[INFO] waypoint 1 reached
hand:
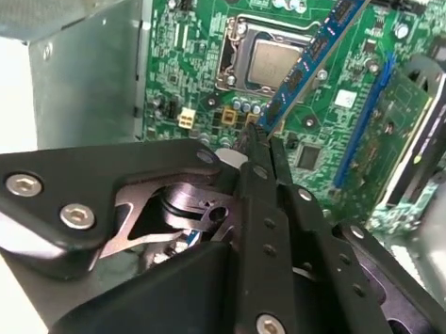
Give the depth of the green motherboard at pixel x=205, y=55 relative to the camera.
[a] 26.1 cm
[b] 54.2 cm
[a] 26.1 cm

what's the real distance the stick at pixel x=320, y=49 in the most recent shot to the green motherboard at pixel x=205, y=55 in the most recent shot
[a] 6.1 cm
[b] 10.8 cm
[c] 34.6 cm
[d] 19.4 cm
[b] 10.8 cm

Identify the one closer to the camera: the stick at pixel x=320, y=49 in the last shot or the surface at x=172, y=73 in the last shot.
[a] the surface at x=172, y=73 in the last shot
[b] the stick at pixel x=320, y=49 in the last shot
[b] the stick at pixel x=320, y=49 in the last shot

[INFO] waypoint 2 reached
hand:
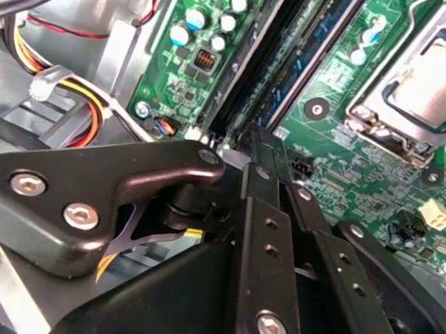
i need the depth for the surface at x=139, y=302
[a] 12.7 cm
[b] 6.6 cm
[b] 6.6 cm

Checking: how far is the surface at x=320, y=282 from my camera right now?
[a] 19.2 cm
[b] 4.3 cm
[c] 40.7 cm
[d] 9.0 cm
[d] 9.0 cm

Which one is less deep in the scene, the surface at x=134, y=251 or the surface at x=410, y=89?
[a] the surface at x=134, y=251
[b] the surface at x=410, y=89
[b] the surface at x=410, y=89

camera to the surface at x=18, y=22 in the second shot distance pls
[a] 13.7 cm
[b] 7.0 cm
[a] 13.7 cm

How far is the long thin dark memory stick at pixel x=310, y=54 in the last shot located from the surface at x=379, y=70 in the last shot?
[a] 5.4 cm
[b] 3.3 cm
[b] 3.3 cm

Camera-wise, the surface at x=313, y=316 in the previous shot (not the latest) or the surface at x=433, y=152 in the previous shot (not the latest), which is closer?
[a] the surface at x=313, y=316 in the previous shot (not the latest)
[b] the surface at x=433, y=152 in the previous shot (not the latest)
[a] the surface at x=313, y=316 in the previous shot (not the latest)

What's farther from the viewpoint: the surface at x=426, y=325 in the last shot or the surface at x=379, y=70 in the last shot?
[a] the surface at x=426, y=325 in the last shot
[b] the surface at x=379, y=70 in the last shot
[b] the surface at x=379, y=70 in the last shot

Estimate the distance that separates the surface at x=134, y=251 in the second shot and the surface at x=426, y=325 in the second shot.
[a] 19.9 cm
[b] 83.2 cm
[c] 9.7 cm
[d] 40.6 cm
[a] 19.9 cm

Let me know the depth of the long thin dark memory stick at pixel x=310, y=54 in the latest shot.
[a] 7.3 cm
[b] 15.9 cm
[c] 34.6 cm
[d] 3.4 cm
[b] 15.9 cm

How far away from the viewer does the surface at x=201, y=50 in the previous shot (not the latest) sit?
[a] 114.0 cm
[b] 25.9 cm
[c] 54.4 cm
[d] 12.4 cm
[b] 25.9 cm

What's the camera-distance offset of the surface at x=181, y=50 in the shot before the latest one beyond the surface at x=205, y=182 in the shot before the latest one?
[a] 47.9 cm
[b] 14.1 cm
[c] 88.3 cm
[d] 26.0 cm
[b] 14.1 cm

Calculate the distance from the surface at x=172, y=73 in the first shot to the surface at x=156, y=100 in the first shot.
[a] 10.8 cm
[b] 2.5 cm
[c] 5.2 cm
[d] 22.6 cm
[b] 2.5 cm

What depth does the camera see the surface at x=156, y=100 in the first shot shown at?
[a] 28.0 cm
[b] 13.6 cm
[a] 28.0 cm

